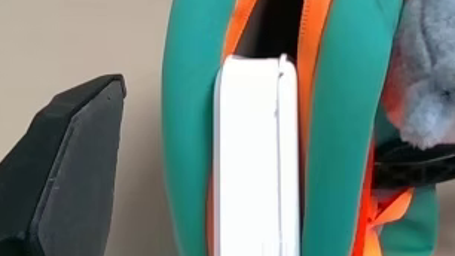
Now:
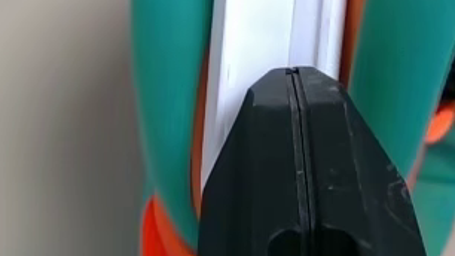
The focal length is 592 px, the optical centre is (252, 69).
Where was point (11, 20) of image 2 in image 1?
hidden
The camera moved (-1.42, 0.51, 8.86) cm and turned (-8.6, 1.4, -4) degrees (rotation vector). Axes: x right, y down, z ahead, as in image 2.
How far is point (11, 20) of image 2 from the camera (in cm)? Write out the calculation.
Match in image 1: hidden, so can't triangulate
Depth by eye ≈ 34.7 cm
